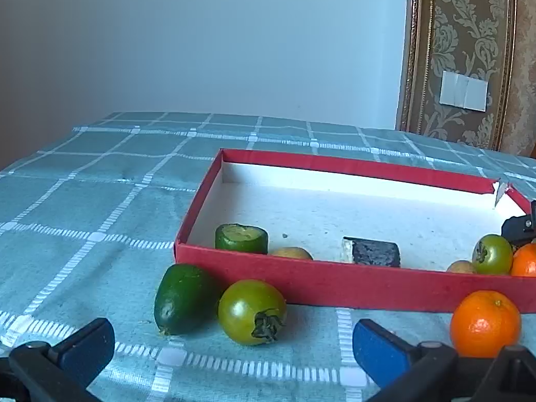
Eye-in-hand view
To lose sight of the dark green oval fruit at x=186, y=299 as quickly as possible by panning, which way should the camera go, left or right?
A) left B) right
B
Would the orange at x=484, y=324 sit on the left once the photo is rotated through 180 degrees?
A) yes B) no
A
Is the x-value of the green round fruit at x=252, y=308 larger than that of the orange at x=484, y=324 in the image?
A) yes B) no
B
Which side should I shove the dark green oval fruit at x=186, y=299 from, left or right, so it slides out of the frame across the closer side edge?
A) left B) right
B
